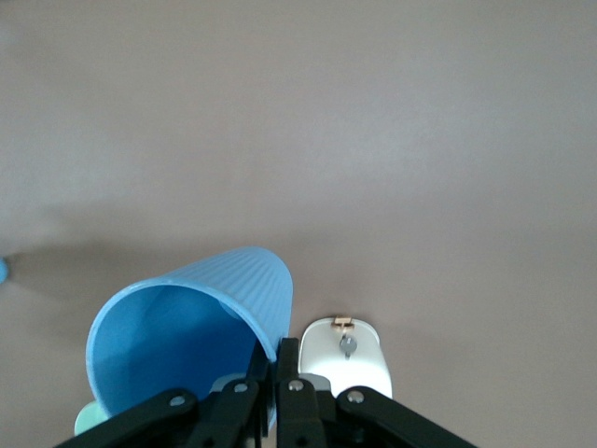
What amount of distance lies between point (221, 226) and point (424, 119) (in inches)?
15.43

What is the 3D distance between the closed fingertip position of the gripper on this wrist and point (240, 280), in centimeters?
3.9

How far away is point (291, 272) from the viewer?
2.109 feet

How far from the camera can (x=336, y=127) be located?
1.992 feet

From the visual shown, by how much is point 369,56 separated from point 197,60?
0.948ft

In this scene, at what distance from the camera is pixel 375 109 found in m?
0.600

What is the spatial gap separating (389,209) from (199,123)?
0.359m

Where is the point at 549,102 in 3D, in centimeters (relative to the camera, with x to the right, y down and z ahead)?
(40.5, -20.0, 58.1)

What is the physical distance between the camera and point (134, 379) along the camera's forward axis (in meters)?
0.173

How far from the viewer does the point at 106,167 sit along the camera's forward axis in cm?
64.0

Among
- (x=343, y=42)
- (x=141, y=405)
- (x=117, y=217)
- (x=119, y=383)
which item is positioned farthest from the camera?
(x=117, y=217)

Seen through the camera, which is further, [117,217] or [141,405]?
[117,217]

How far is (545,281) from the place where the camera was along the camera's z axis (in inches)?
24.32

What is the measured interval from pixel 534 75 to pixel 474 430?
0.629 m

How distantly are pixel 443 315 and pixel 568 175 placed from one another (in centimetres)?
31.3

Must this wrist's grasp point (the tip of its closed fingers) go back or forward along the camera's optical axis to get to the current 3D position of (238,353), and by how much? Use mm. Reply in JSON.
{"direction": "forward", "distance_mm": 64}

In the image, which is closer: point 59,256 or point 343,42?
point 343,42

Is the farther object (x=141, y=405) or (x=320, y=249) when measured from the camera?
(x=320, y=249)

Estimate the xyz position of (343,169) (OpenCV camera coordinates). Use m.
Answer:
(0.073, -0.095, 0.615)

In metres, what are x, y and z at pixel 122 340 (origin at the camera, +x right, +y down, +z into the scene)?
(-0.084, 0.054, 0.168)

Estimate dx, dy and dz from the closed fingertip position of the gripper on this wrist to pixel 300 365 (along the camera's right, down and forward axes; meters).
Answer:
(0.011, 0.156, 0.390)

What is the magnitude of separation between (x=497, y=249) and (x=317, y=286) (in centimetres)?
31.6

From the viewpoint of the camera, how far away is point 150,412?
103 millimetres

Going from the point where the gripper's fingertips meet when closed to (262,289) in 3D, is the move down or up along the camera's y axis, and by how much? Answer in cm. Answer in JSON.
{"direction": "up", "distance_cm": 2.9}

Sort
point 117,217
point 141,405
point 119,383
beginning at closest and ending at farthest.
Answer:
point 141,405 → point 119,383 → point 117,217

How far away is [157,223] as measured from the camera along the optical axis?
647mm

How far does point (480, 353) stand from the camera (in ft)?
2.100
